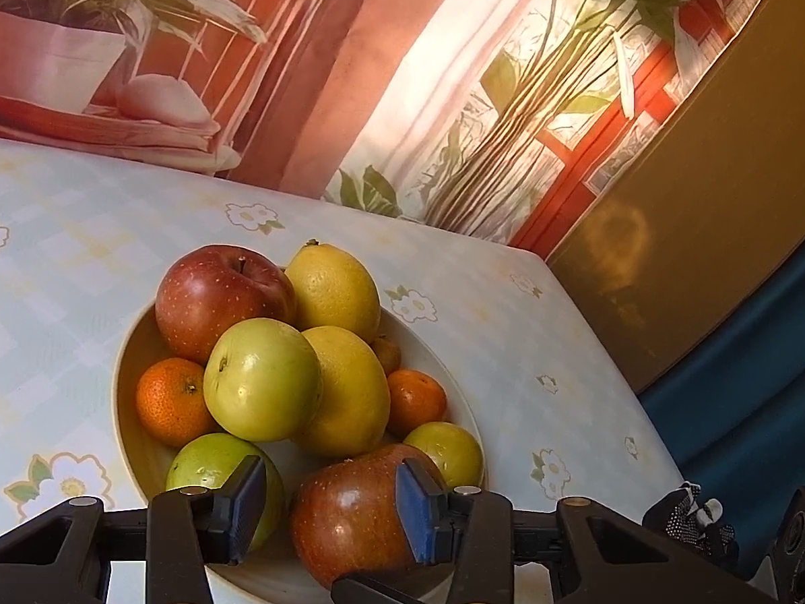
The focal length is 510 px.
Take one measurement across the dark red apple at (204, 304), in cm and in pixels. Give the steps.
Actual span ≈ 6.0 cm
Edges: (159, 327), (279, 268)
Apparent span = sqrt((279 - 159)^2 + (327 - 268)^2) = 134 px
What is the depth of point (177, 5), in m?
0.319
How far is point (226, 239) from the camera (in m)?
0.323
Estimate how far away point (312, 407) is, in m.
0.184
